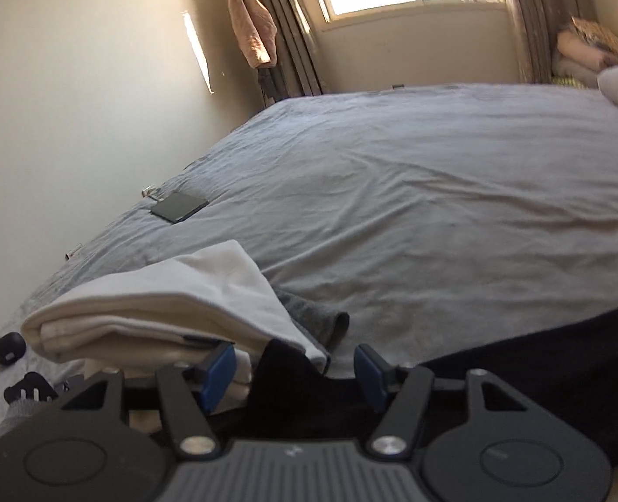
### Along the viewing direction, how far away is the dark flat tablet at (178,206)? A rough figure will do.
About 606 mm

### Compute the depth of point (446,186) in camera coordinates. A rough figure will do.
About 397 mm

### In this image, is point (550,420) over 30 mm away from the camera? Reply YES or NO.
YES

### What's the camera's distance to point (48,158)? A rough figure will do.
About 984 mm

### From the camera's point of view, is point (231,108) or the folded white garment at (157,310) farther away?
Point (231,108)

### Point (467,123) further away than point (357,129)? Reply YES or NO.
NO

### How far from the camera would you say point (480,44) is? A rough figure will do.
About 1651 mm

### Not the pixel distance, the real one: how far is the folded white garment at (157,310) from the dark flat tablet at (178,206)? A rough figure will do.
About 507 mm

